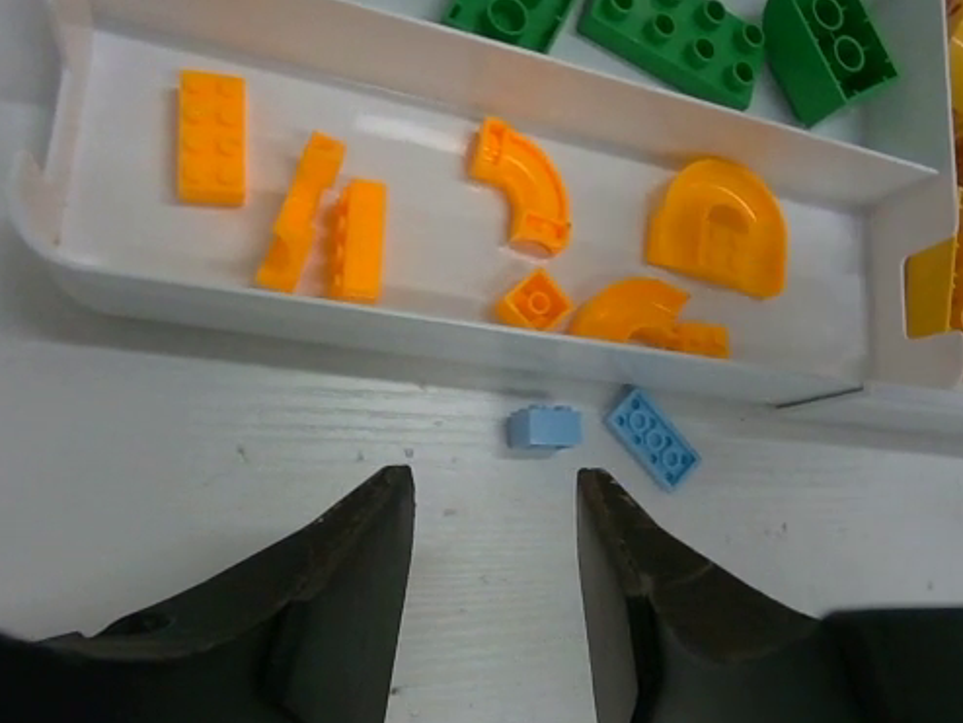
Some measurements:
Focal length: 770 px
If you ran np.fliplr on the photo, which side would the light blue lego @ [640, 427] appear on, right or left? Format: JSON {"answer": "left"}
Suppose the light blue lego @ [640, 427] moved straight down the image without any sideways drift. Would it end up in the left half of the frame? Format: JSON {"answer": "no"}
